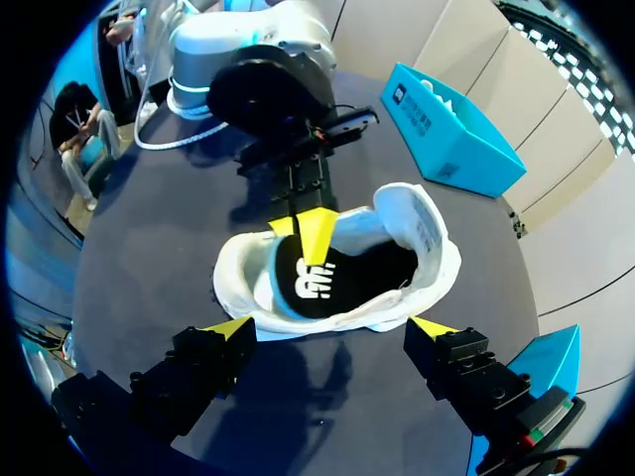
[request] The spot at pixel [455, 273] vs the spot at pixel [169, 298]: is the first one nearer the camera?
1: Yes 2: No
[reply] 2
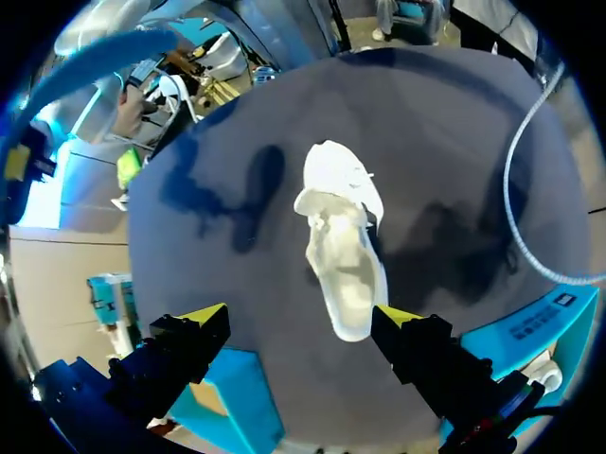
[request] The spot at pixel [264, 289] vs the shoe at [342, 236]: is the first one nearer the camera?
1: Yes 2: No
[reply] 2
